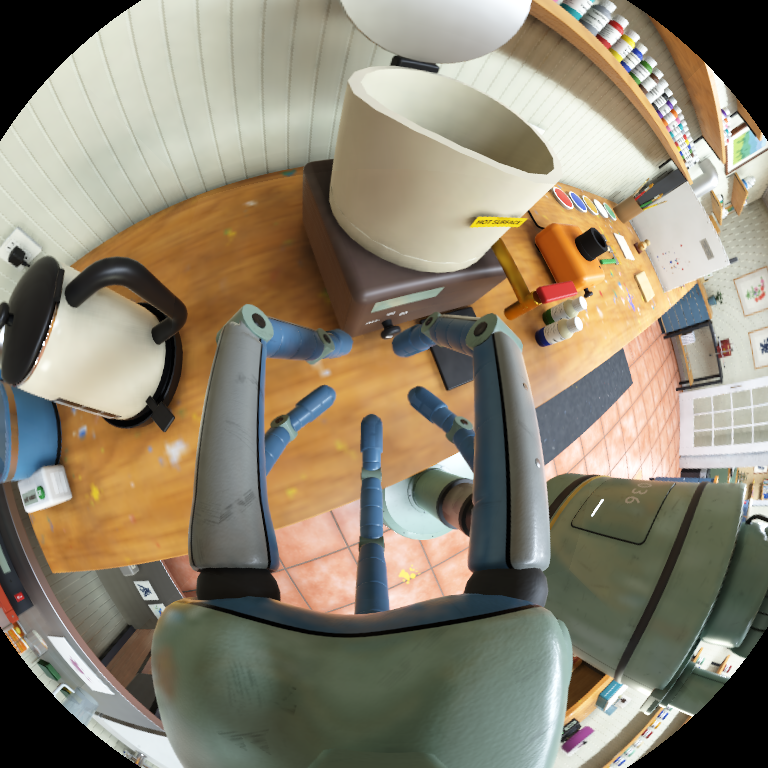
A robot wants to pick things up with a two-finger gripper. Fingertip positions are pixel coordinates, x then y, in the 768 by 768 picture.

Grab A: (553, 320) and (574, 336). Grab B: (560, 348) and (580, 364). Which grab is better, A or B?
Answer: A

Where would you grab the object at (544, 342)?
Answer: [[558, 314], [570, 343]]

